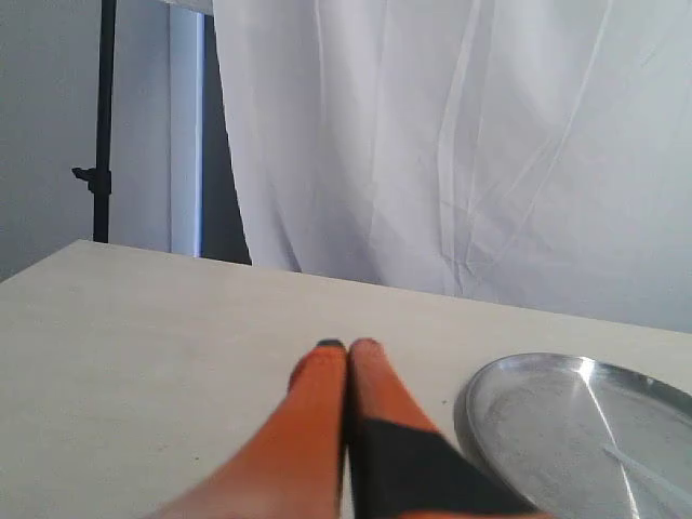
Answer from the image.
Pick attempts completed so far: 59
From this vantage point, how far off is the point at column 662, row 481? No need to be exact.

Around 0.39 m.

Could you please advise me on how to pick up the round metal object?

Grip it firmly by its rim and keep it level so that nothing on it slides off.

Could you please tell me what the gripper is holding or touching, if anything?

The gripper's fingers are close together and don't appear to be holding anything.

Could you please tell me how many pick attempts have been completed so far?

So far, 59 pick attempts have been completed.

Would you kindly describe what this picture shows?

Orange and black gripper fingers reach over a pale tabletop with a round, shiny metal tray on the right, with a white curtain and a black pole in the background.

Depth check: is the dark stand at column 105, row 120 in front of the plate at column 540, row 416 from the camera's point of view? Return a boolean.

False

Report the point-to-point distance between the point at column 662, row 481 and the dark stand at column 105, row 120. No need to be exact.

Around 0.73 m.

